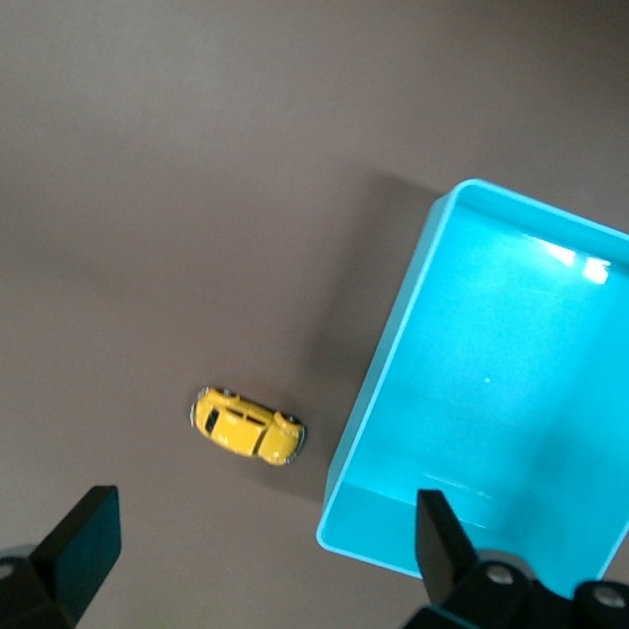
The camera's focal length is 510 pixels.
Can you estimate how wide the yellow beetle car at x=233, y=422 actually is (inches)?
2.0 inches
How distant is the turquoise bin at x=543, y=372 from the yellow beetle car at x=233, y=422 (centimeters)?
30.3 centimeters
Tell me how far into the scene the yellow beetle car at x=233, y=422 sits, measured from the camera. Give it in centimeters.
48.2 centimeters
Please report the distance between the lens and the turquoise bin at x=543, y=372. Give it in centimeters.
49.1 centimeters
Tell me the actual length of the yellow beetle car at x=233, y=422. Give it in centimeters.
11.2 centimeters
